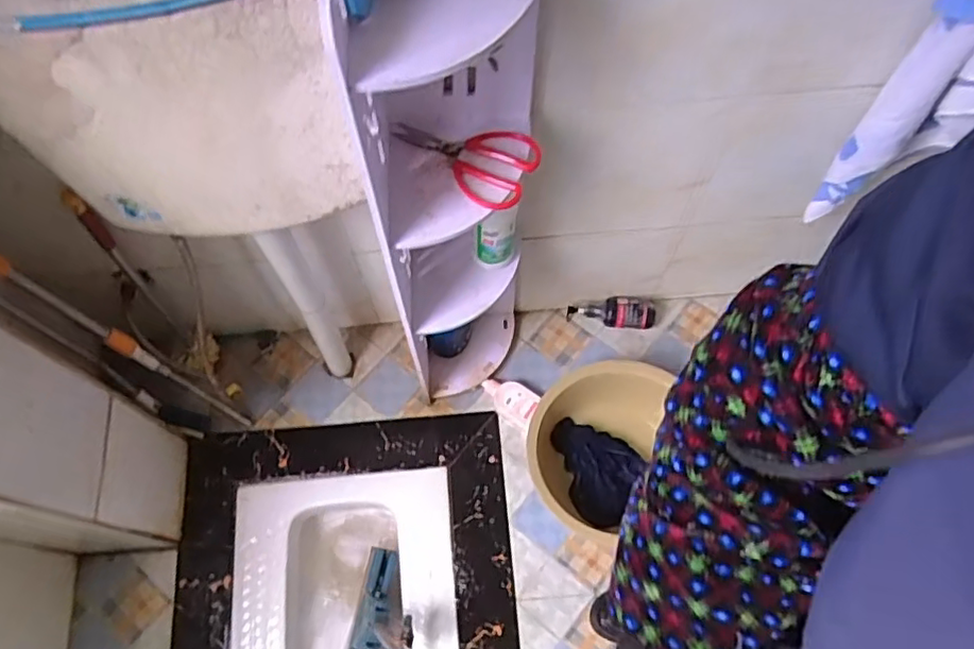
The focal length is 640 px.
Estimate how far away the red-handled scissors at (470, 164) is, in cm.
81.5
